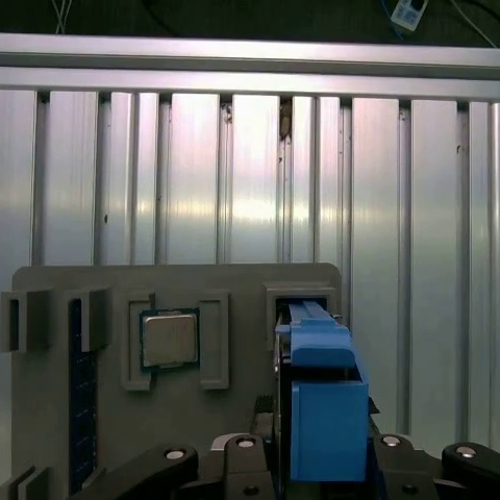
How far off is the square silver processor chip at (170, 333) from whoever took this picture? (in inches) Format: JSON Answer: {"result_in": 9.9}
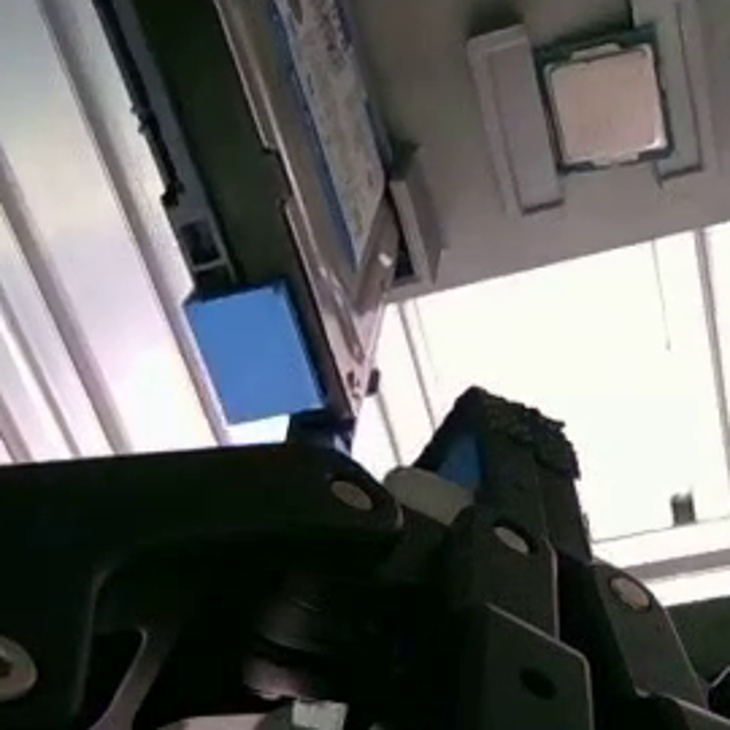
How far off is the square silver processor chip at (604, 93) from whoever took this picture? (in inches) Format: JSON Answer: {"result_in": 12.3}
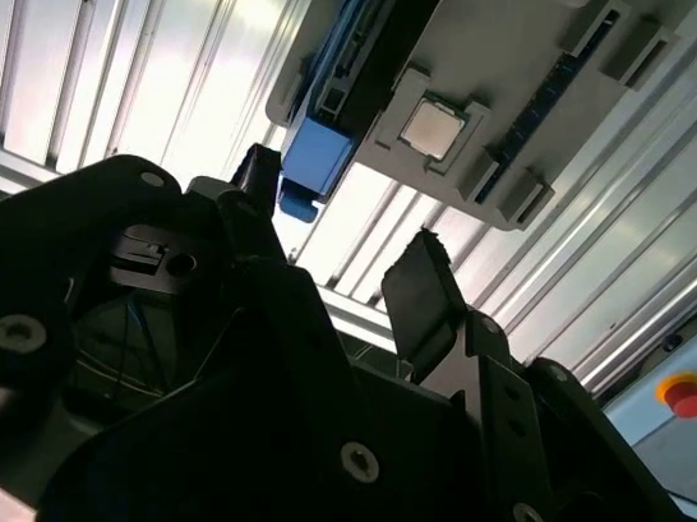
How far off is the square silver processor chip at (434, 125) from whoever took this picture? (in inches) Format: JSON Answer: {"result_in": 13.3}
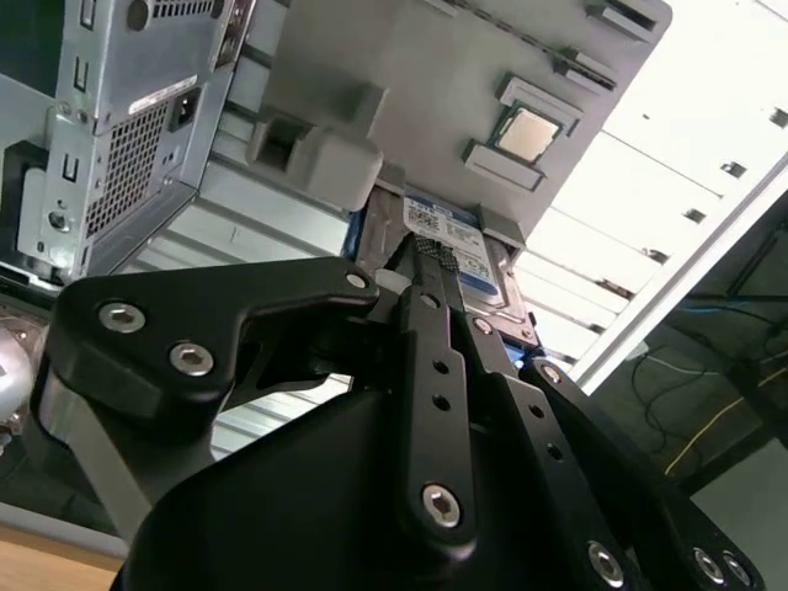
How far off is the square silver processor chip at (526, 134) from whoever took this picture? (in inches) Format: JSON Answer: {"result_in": 12.9}
